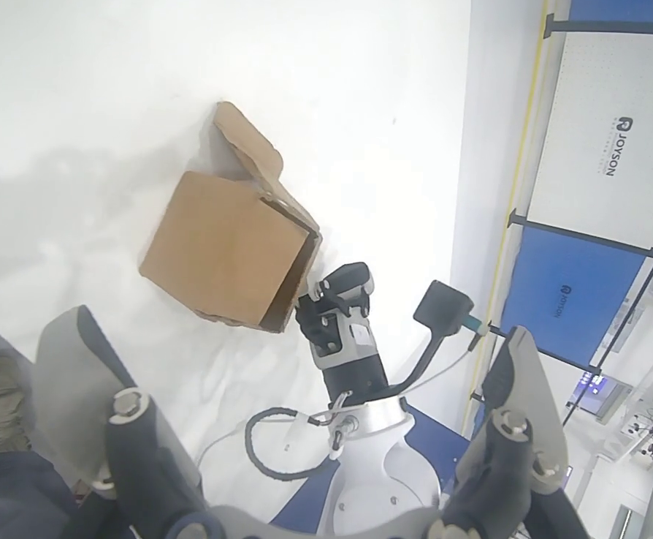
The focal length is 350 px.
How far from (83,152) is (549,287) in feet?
12.58

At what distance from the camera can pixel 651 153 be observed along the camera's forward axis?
232.6 cm

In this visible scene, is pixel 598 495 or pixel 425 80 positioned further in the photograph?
pixel 598 495

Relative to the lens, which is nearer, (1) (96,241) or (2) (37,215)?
(2) (37,215)

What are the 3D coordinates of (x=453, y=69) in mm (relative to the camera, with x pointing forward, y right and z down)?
(493, 170, -268)

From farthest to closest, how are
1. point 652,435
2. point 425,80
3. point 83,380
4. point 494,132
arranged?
point 652,435
point 494,132
point 425,80
point 83,380

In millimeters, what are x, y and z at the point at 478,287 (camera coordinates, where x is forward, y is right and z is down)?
(3373, 1467, 168)

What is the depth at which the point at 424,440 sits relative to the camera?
663 millimetres

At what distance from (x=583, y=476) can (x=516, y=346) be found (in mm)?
6671

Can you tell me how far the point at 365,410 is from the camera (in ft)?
0.91

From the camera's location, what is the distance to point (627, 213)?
2585 mm

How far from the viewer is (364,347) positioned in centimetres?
30.7

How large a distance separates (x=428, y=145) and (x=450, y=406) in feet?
14.36

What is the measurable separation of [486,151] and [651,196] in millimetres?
1273

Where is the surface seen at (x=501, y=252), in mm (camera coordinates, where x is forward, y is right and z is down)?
(3458, 1722, -166)

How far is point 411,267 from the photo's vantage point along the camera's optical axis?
0.60m

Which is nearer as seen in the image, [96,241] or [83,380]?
[83,380]

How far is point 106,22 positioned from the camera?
0.662 ft

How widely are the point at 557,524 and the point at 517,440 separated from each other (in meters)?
0.02

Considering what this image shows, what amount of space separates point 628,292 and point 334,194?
3.52m

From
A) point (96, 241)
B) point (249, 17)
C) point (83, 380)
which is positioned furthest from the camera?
point (249, 17)

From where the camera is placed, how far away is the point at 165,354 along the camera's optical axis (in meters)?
0.29

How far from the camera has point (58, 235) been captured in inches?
8.33
